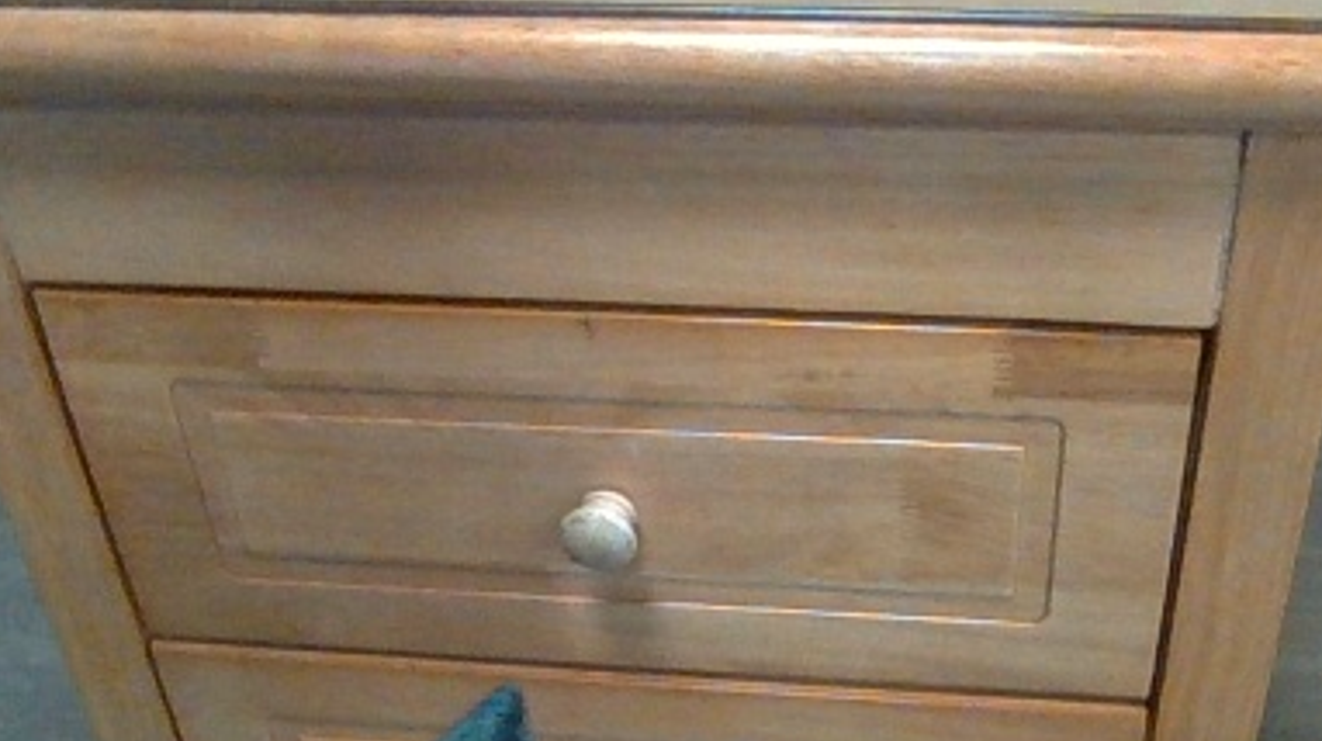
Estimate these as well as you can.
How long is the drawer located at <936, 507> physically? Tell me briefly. around 36.4 centimetres
